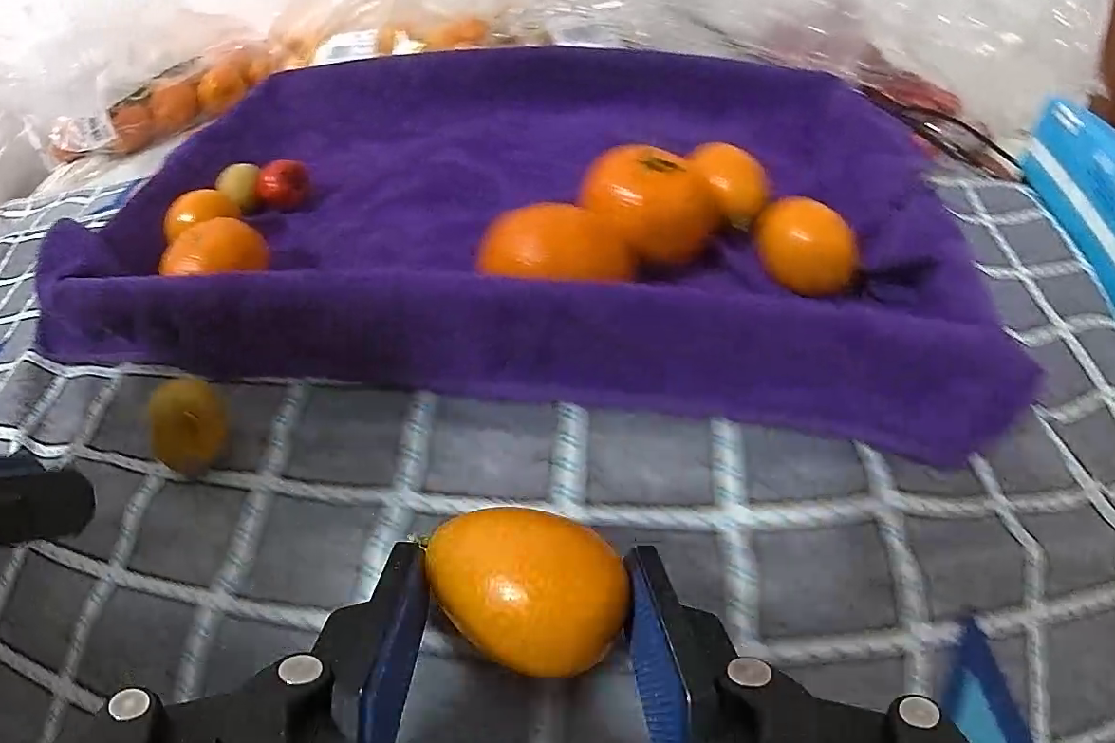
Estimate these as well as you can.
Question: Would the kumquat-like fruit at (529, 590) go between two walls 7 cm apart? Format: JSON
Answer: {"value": true}

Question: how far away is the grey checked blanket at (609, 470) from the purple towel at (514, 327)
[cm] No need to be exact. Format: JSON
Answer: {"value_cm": 4}

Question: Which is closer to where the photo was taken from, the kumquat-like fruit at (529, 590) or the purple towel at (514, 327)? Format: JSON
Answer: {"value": "kumquat-like fruit"}

